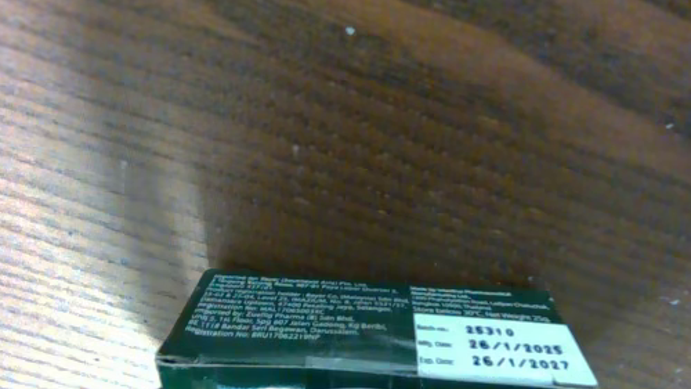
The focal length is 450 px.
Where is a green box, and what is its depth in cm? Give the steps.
Pixel: (350, 385)
Edges: (162, 380), (594, 380)
Span in pixels = 594 − 162 = 432 px
True span ≈ 6.3 cm
Depth = focal length × true span ÷ span in pixels = 450 × 6.3 ÷ 432 = 6.6 cm
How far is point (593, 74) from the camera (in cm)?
6.5
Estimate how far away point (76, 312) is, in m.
0.09
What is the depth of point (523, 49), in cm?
6.4
